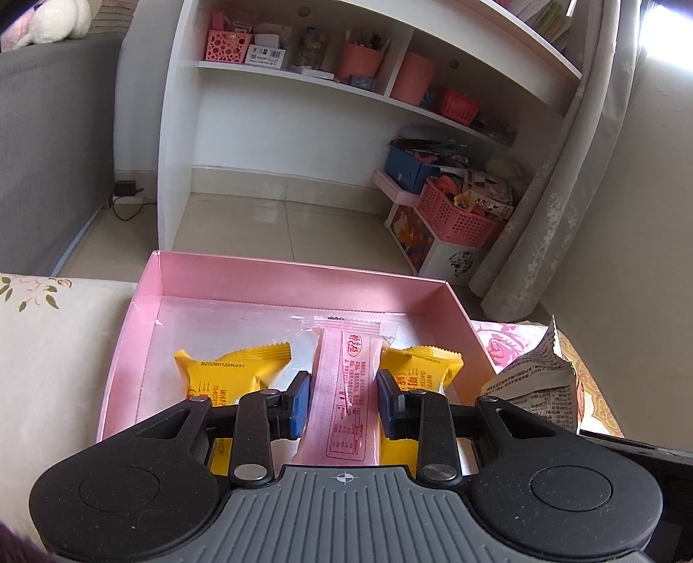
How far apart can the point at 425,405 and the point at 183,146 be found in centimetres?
83.0

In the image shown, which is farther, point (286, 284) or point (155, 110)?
point (155, 110)

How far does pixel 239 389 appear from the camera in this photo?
15.2 cm

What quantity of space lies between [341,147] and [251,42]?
1.590 feet

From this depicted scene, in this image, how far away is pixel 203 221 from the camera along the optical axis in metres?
0.867

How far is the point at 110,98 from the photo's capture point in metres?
0.546

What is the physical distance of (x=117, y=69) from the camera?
0.535 meters

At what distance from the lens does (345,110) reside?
89.8 centimetres

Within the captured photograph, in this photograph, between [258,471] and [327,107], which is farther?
[327,107]

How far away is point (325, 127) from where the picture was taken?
92.9cm

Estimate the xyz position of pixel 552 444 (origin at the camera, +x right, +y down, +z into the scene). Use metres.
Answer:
(0.051, 0.036, 0.062)

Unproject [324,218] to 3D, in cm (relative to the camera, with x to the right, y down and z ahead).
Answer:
(-7.5, -27.8, 107.3)

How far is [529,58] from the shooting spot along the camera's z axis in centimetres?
47.6

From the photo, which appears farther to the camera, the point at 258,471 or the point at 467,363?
the point at 467,363

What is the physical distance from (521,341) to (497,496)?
0.347 m

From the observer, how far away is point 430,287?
0.289m

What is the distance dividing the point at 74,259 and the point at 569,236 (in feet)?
4.220

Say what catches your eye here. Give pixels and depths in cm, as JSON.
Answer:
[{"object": "pink box", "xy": [299, 279], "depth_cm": 25.6}, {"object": "pink wafer packet", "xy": [344, 389], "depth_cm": 13.3}]
